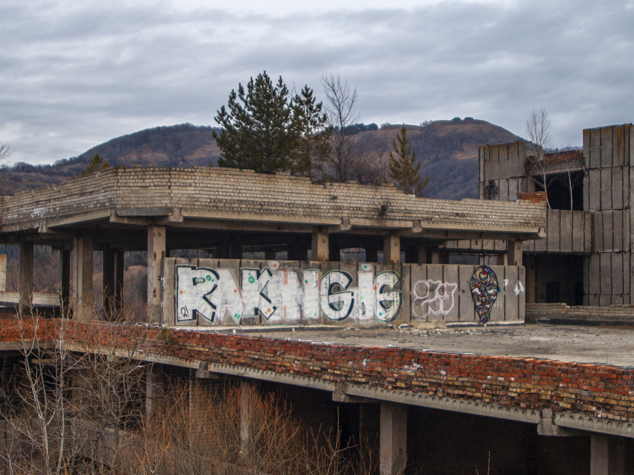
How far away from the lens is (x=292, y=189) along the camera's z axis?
28891 millimetres

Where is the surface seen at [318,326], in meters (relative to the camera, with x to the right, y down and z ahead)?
(0.06, 3.02, 29.53)

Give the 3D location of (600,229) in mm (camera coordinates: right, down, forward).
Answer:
(14826, -419, 44857)

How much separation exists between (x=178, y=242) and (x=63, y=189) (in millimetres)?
13558

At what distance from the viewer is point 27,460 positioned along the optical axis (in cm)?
2033

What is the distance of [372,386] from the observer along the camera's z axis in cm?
1699

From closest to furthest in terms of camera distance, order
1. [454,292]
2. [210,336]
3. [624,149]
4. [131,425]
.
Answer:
1. [210,336]
2. [131,425]
3. [454,292]
4. [624,149]

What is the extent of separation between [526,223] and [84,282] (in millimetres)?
17639

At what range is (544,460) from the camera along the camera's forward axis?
1977 cm

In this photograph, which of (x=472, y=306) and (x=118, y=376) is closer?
(x=118, y=376)

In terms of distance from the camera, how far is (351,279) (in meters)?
30.5

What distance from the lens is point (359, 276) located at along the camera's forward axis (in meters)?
30.7

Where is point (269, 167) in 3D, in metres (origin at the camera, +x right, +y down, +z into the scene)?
(-3.41, -5.05, 62.87)

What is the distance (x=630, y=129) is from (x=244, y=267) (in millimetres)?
25072

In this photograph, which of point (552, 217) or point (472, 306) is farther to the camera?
point (552, 217)

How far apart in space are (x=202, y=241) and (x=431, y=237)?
13063 millimetres

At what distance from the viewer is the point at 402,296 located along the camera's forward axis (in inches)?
1251

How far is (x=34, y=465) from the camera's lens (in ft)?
53.4

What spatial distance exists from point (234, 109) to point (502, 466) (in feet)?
153

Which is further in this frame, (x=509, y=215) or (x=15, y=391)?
(x=509, y=215)

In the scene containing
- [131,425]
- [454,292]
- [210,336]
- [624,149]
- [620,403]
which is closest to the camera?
[620,403]

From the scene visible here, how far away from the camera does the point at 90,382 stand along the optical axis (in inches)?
953

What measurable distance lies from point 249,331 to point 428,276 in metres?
7.98
